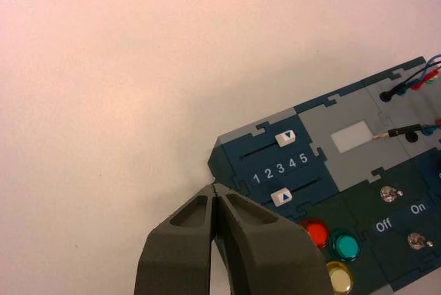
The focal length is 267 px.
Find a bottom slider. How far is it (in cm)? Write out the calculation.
Position in the image: (281, 196)
Endpoints: (272, 201), (290, 192)
Apparent size = √((290 - 272)² + (201 - 192)²) = 20 px
True size ≈ 2.0 cm
Depth = focal length · true size / apparent size = 267 · 2.0 / 20 = 26.7 cm
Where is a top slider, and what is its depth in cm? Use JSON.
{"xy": [285, 138], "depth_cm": 28.8}
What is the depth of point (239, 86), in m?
0.413
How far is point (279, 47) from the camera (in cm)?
43.6
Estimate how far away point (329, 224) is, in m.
0.280
